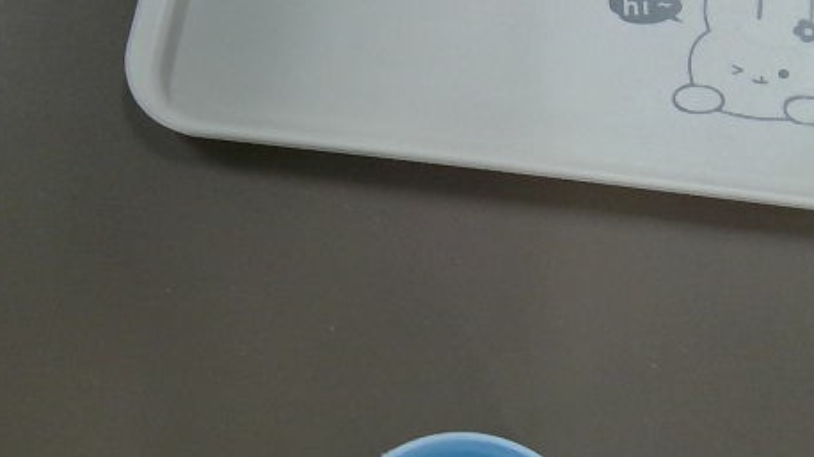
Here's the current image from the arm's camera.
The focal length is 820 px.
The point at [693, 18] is 0 centimeters above the table.
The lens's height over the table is 30 centimeters.
